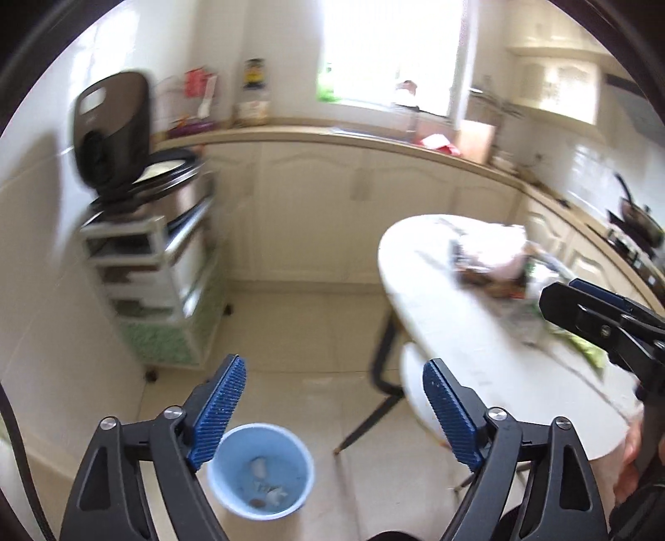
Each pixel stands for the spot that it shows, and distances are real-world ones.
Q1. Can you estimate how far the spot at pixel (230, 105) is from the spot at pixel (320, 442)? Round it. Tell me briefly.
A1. Looks like 159 centimeters.

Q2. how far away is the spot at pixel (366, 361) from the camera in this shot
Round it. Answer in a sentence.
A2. The spot at pixel (366, 361) sits about 116 centimeters away.

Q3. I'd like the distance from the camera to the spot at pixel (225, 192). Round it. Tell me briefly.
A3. Depth: 103 centimeters.

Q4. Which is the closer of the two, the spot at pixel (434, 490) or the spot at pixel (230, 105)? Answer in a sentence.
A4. I'd say the spot at pixel (434, 490).

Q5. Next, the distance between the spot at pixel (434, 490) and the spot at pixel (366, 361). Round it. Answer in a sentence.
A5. They're about 65 centimeters apart.

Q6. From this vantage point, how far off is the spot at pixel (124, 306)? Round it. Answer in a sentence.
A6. The spot at pixel (124, 306) sits about 79 centimeters away.

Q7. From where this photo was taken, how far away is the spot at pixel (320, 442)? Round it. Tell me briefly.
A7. Roughly 84 centimeters from the viewpoint.

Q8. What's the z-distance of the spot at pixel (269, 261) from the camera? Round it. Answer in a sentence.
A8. The camera is 130 centimeters from the spot at pixel (269, 261).

